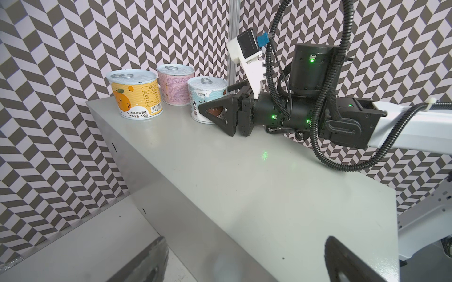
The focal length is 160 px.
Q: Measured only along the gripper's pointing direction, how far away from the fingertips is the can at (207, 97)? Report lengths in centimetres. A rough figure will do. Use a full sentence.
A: The axial distance from the jaws to the can at (207, 97) is 24 cm.
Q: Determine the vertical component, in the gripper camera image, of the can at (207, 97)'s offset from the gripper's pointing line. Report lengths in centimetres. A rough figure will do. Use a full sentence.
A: Looking through the wrist camera, the vertical separation between the gripper's forward line and the can at (207, 97) is 4 cm up.
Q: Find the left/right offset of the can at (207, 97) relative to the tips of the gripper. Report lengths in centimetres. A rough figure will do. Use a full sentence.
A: The sideways correction needed to align the end effector with the can at (207, 97) is 6 cm left.
